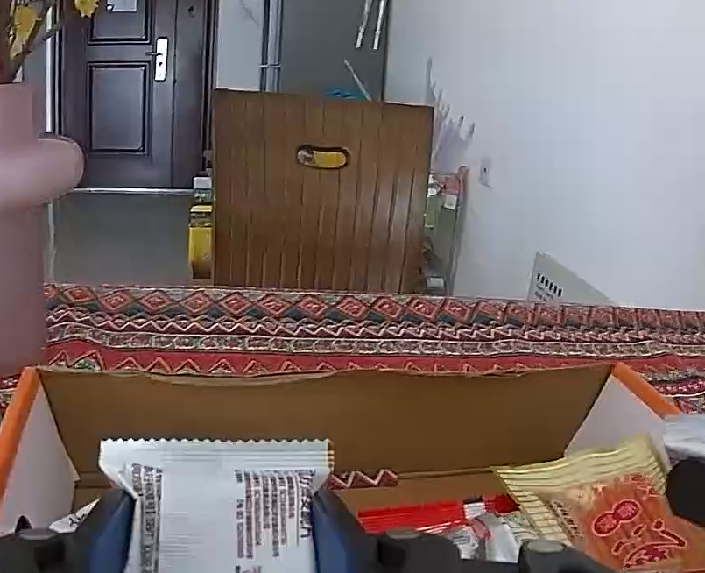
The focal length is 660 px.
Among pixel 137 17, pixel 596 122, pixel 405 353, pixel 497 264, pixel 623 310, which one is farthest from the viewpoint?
pixel 137 17

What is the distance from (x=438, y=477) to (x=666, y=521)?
0.446 feet

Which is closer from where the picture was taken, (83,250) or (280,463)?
(280,463)

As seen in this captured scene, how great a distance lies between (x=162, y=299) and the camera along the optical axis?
1.879 feet

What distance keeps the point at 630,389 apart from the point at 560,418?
0.046 meters

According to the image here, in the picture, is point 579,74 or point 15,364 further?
point 579,74

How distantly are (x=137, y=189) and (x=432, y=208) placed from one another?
302.7 cm

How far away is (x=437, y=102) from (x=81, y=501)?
2.258 m

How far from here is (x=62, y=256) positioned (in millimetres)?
3041

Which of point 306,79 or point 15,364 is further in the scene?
point 306,79

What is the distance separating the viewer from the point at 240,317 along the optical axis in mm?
560

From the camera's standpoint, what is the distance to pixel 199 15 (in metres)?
4.309

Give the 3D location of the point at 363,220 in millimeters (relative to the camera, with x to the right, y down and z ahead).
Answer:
(22, -118, 1175)

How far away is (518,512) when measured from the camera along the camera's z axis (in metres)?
0.278

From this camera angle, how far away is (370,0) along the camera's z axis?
2857 mm

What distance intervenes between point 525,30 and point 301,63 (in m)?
1.484

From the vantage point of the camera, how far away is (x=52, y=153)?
0.388m

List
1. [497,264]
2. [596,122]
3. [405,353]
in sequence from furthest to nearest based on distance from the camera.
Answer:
[497,264] > [596,122] > [405,353]

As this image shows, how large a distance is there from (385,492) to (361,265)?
860mm

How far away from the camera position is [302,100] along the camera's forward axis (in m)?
1.137

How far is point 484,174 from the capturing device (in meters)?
1.955

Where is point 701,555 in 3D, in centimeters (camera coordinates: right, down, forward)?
(15.5, 10.7, 23.4)

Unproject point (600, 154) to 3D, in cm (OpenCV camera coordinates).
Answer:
(55.7, -29.5, 136.5)
